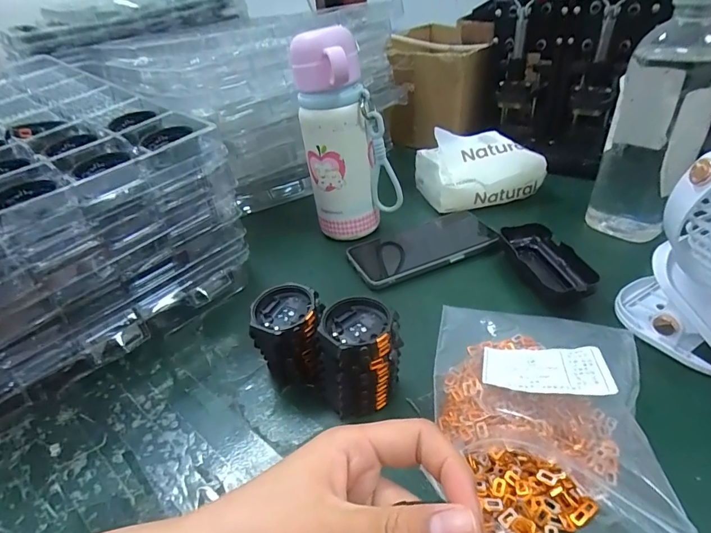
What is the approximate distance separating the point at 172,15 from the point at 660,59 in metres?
0.928

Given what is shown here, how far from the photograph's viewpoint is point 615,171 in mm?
448

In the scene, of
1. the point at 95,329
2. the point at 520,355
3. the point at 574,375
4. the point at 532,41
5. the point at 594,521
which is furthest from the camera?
the point at 532,41

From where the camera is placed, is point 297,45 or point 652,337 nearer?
point 652,337

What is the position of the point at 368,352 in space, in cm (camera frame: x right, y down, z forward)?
(0.8, 5.5, 27.1)

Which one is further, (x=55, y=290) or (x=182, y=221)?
(x=182, y=221)

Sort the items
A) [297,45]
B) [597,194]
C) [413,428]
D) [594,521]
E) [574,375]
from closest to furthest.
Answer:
[413,428] → [594,521] → [574,375] → [297,45] → [597,194]

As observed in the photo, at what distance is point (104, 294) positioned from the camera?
0.351 meters

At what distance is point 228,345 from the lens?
0.375 m

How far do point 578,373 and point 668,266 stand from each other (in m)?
0.128

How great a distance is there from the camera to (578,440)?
0.273 meters

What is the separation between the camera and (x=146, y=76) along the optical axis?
531mm

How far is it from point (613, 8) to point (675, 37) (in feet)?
0.556

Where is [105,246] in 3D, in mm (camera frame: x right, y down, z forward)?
(-195, -16, 330)

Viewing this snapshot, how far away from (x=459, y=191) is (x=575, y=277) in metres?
0.174

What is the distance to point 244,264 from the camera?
450 mm

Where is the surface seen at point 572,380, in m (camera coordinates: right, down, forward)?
(0.143, 0.075, 0.279)

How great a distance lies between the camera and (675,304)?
325 millimetres

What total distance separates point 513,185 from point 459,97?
198mm

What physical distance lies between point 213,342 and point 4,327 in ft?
0.488

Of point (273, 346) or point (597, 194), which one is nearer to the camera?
point (273, 346)

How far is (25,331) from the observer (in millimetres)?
317

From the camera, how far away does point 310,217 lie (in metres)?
0.588
